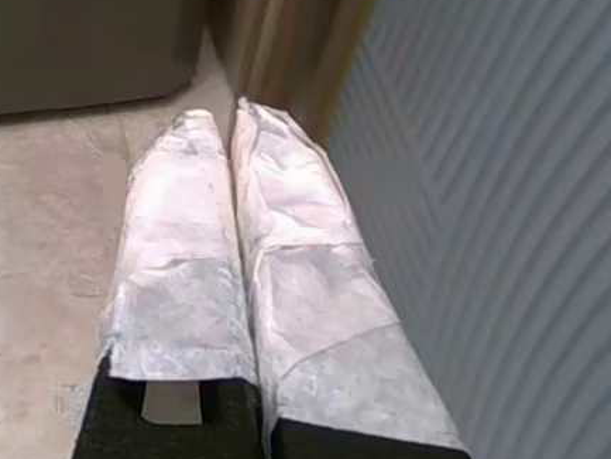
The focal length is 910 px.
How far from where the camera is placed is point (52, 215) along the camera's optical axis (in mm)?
886

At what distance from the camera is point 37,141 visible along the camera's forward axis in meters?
0.932

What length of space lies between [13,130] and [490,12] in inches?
26.96

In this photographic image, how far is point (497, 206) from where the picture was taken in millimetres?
375

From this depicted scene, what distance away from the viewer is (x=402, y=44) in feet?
1.434

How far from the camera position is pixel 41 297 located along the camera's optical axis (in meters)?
0.832

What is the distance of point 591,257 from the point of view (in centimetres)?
32.5

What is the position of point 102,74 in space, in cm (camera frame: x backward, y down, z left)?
(-91.5, -16.1, 21.0)

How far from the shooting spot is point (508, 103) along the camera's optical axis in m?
0.360

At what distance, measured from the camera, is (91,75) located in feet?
2.985

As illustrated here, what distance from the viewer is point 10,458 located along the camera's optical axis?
29.19 inches

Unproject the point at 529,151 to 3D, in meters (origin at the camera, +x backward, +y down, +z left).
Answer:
(-0.350, -0.029, -0.080)

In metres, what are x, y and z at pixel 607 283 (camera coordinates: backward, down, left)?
(-0.319, 0.016, -0.096)
